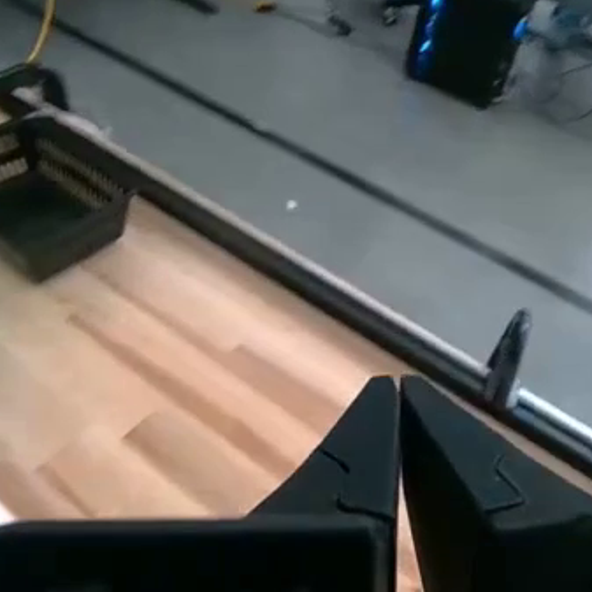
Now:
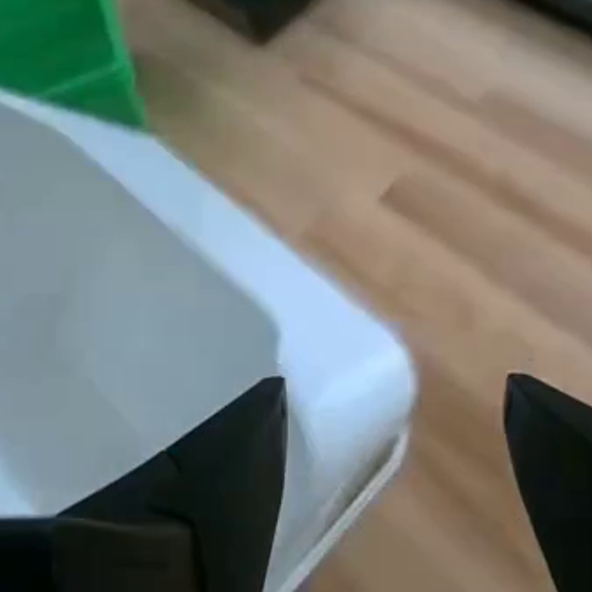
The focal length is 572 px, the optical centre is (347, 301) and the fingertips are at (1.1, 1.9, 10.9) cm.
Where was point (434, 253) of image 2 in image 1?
[167, 493]
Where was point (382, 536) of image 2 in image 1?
out of view
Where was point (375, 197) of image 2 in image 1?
[118, 436]
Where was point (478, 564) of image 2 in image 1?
out of view
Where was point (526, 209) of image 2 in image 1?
[258, 453]
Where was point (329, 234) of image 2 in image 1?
[63, 469]
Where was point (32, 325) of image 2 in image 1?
out of view
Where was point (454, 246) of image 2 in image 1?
[187, 487]
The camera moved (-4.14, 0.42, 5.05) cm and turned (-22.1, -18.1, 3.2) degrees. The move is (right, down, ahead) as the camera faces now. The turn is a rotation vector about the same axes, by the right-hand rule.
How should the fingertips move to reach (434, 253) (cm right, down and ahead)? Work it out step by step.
Match in image 1: (167, 493)
Lens distortion: small
With the camera's turn undone = (167, 493) rotated by (22.1, 18.1, -3.2) degrees = (363, 265)
Disparity in x = 363 - 434 = -71 px
Pixels from centre = 363 - 347 = 16 px
Depth = (focal length × move right - pixels from centre × move ahead) / disparity = (572 × (-4.14) - 16 × 5.05) / (-71) = (-2368.08 - 80.8) / (-71) = -2448.88 / (-71) = 34.5 cm
Right of the camera = (x - centre x) × depth / focal length = (434 - 347) × 34.5 / 572 = 5.2 cm
Down from the camera = (y - centre y) × depth / focal length = (253 - 301) × 34.5 / 572 = -2.9 cm
Offset = (right, down, depth) - fingertips = (5.2, -2.9, 34.5) - (1.1, 1.9, 10.9) = (4.1, -4.8, 23.6) cm
If I closed now, would that point be between the fingertips? no
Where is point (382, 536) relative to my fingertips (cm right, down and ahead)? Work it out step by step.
Match in image 1: out of view, so can't triangulate
Depth ≈ 28.9 cm
Right of the camera = (x - centre x) × depth / focal length = (382 - 347) × 28.9 / 572 = 1.8 cm
Down from the camera = (y - centre y) × depth / focal length = (536 - 301) × 28.9 / 572 = 11.9 cm
Offset = (right, down, depth) - fingertips = (1.8, 11.9, 28.9) - (1.1, 1.9, 10.9) = (0.7, 10.0, 18.0) cm
If I closed now, would that point be between the fingertips? no
